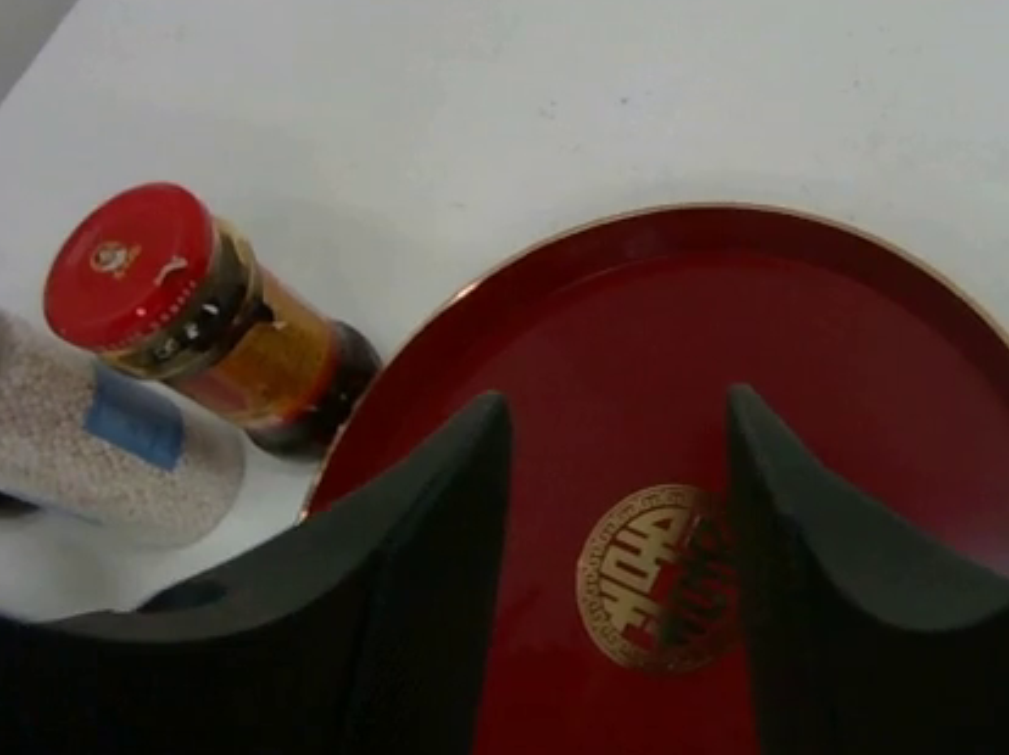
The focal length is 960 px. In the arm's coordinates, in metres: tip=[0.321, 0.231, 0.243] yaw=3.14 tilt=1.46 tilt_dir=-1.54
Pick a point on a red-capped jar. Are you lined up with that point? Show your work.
Red-capped jar: pixel (159, 288)
Going straight down, the gripper lands at: (828, 679)
Error right in the image ≈ -0.192 m
Error up in the image ≈ 0.111 m
Image right, in the arm's axes = (cos(yaw), sin(yaw)) = (cos(3.14), sin(3.14)) = (-1.000, 0.002)
Image up, in the arm's axes = (-sin(yaw), cos(yaw)) = (-0.002, -1.000)
Move = error right · image right + error up · image up = -0.192 · (-1.000, 0.002) + 0.111 · (-0.002, -1.000) = (0.192, -0.111) m
Target = tip + move = (0.321, 0.231) + (0.192, -0.111) = (0.513, 0.120) m
Length of the move = √(0.192² + (-0.111)²) = 0.222 m
Lined up (within 0.02 m)? 0.222 ≥ 0.02, so no
